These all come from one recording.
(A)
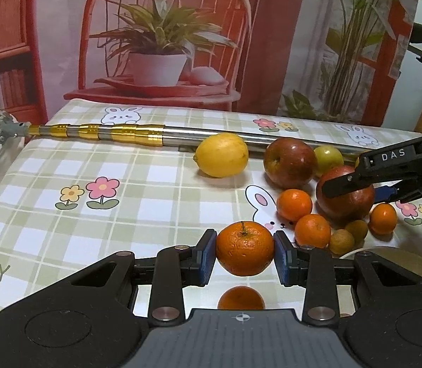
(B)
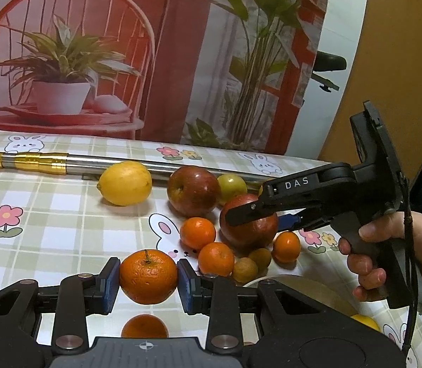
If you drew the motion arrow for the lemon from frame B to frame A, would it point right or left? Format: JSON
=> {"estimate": "right"}
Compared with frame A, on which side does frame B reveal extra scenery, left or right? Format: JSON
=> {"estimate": "right"}
